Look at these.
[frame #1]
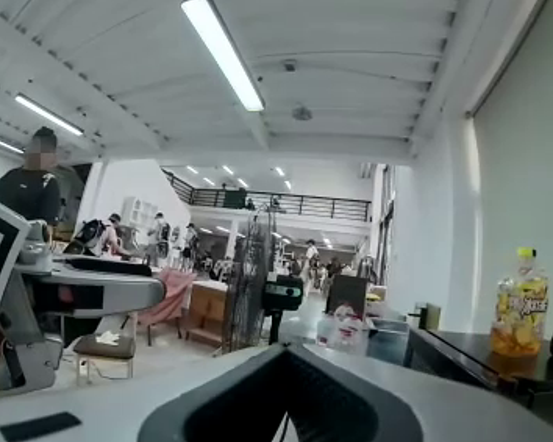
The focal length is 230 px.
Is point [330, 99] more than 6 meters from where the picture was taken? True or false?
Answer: false
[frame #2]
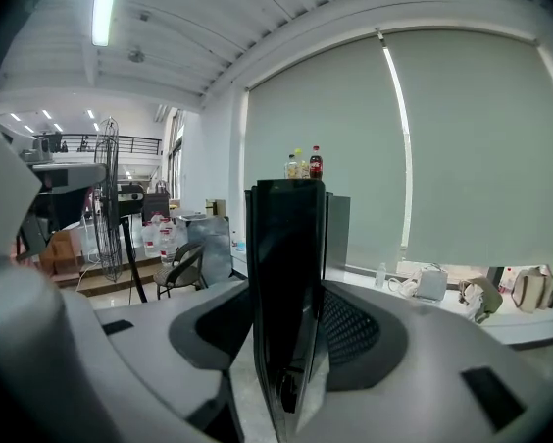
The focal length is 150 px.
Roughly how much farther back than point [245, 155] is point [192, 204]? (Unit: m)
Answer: approximately 0.92 meters
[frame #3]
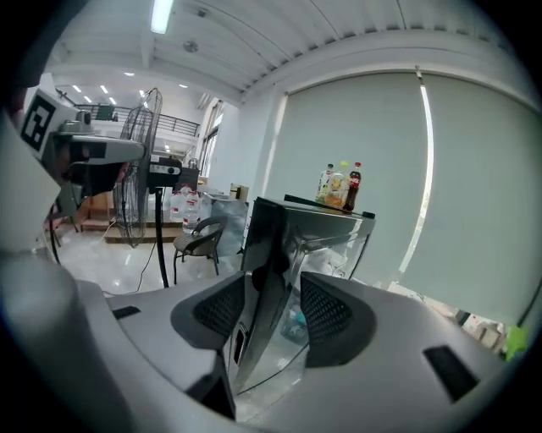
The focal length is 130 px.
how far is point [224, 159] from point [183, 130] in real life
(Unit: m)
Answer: approximately 5.00 meters
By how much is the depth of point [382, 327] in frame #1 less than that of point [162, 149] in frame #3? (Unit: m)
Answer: 2.91 meters
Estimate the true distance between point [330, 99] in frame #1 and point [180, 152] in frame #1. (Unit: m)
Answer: approximately 2.48 meters
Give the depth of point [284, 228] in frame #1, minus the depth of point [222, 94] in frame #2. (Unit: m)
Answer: 3.29 meters
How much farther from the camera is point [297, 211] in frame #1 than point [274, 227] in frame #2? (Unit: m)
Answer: 4.98 meters
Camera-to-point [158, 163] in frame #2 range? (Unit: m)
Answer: approximately 5.36 meters
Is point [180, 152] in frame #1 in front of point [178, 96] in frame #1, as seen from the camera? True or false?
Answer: false
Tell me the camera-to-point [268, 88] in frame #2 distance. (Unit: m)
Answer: approximately 1.43 meters
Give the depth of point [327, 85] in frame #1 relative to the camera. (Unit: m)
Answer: approximately 2.14 meters
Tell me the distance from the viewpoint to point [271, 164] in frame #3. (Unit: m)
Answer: approximately 1.82 meters
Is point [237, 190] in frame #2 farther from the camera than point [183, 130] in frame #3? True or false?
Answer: false
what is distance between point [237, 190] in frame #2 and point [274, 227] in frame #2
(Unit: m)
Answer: approximately 1.91 meters
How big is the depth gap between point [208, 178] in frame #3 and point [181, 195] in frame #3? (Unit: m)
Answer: approximately 1.52 meters
